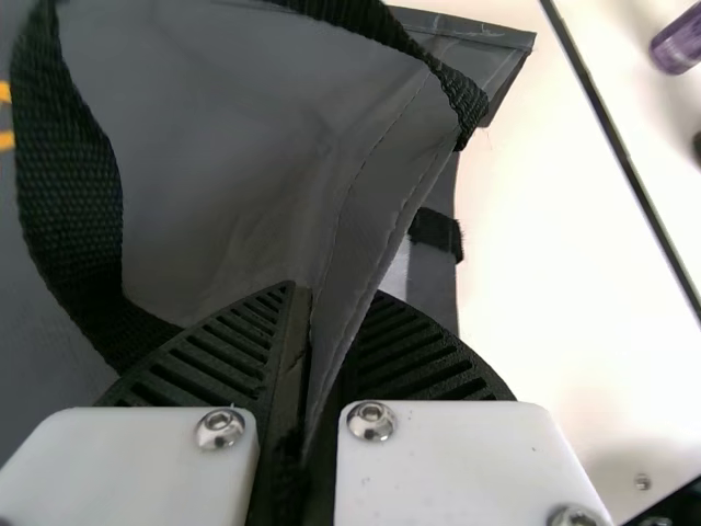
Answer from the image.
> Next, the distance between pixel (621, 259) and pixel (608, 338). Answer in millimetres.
about 84 mm
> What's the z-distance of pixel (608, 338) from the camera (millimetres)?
about 401 mm
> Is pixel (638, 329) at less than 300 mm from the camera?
no
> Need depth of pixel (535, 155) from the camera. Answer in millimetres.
about 432 mm
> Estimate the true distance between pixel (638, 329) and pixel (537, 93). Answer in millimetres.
about 260 mm
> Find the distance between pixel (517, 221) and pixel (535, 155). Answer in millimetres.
about 78 mm
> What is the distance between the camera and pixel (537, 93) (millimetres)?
about 450 mm
